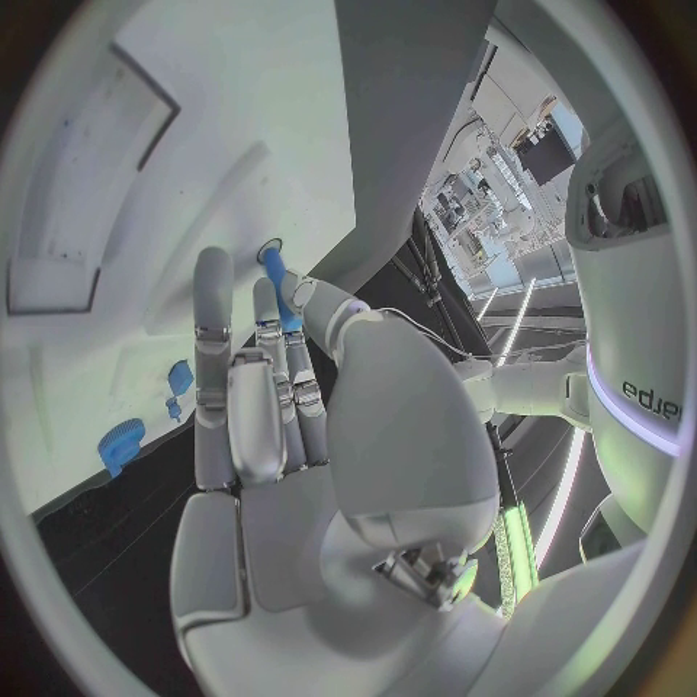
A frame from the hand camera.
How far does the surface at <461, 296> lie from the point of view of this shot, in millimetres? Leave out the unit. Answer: 1381
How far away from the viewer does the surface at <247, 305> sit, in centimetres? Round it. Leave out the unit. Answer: 17
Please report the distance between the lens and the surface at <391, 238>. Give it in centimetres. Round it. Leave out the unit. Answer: 40
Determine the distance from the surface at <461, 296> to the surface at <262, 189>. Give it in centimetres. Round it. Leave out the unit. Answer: 166
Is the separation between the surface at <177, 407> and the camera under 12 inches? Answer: Yep
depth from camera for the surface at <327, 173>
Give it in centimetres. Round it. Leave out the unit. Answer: 11
